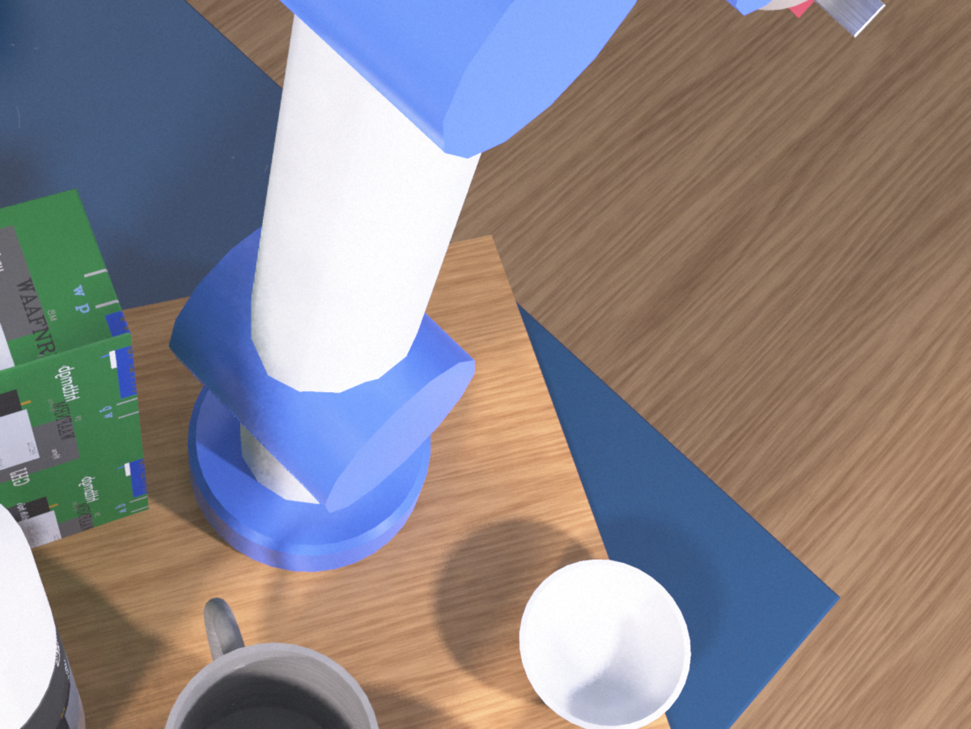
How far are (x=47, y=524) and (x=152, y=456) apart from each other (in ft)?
0.235

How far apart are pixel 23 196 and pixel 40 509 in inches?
8.30

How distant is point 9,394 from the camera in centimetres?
59.3

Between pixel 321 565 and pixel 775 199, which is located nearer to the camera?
pixel 321 565

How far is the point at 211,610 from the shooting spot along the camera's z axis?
66.4 cm

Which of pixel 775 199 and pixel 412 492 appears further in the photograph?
pixel 775 199

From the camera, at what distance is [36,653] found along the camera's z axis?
1.756 ft

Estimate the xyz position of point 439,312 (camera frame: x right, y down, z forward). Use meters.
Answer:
(-0.026, -0.029, 0.848)

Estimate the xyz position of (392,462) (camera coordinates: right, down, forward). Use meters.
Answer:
(-0.043, 0.046, 0.699)

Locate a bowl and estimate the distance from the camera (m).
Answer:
(604,645), 0.777 m

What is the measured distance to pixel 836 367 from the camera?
170.1 centimetres

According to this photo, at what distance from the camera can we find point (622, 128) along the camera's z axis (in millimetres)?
1792

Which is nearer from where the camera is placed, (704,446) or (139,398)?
(139,398)

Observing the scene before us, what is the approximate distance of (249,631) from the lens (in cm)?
75.4

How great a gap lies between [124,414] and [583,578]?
0.843 ft

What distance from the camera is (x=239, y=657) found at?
0.637 meters

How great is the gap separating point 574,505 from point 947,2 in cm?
139.0

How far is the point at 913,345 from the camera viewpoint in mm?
1730
